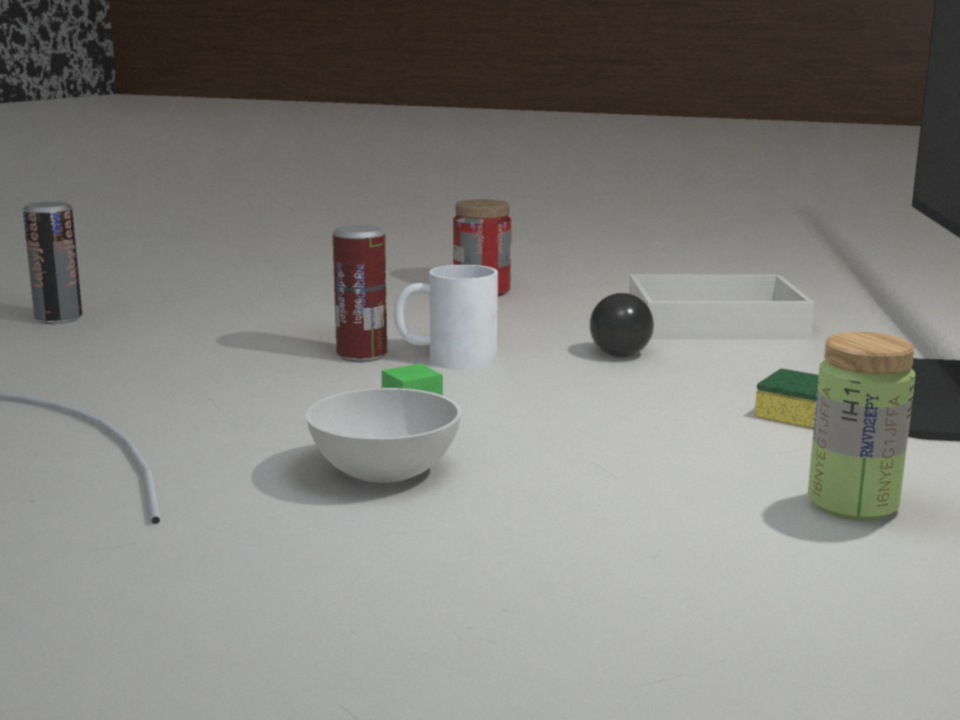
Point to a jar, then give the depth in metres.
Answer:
(861, 425), 0.786 metres

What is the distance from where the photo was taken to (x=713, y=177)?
8.405 ft

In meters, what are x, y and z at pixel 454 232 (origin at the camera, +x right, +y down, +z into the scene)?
(-0.032, -0.160, 1.443)

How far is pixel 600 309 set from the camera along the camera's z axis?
117.6cm

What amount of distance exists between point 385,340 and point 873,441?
54.7cm

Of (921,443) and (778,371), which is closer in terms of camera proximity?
(921,443)

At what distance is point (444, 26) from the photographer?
444.5cm

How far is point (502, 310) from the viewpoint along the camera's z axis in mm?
1388

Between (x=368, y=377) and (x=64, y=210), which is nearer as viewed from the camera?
(x=368, y=377)

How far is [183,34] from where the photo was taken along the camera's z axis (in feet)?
16.277

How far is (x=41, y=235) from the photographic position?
1282mm

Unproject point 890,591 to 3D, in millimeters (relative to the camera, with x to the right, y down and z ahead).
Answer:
(254, 143, 710)

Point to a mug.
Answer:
(457,316)

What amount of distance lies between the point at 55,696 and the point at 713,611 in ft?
1.218

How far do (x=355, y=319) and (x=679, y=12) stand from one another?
323.9 cm

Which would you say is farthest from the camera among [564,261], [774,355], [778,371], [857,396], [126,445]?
[564,261]

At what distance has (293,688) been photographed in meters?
0.605

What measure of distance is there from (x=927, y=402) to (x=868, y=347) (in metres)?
0.283

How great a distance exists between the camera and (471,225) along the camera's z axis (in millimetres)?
1418
